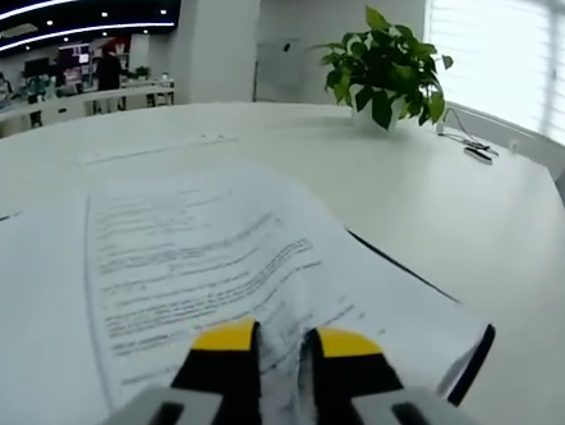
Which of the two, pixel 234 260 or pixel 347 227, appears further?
pixel 347 227

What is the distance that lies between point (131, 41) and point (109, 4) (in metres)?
1.471

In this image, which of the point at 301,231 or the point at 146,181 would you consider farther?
the point at 146,181

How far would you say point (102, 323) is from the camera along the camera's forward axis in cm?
10.6

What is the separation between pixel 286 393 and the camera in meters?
0.091

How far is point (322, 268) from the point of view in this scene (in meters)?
0.164

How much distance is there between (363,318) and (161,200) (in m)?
0.190

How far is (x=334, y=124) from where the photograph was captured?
2.379 ft

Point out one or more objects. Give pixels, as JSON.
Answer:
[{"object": "potted plant", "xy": [386, 64]}]

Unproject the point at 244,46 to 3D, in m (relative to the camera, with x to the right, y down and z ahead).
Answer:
(-0.417, -1.785, 2.499)

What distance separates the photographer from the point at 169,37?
550.4 centimetres

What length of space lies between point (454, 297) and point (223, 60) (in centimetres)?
290.3

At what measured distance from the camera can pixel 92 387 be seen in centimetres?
7.5

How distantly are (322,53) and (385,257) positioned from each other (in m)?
3.064

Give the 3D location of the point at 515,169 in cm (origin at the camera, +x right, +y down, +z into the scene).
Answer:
(78.9, -13.6, 64.7)

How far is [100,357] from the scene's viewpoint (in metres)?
0.089

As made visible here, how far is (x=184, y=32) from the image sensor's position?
7.491 feet

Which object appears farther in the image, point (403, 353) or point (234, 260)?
point (234, 260)
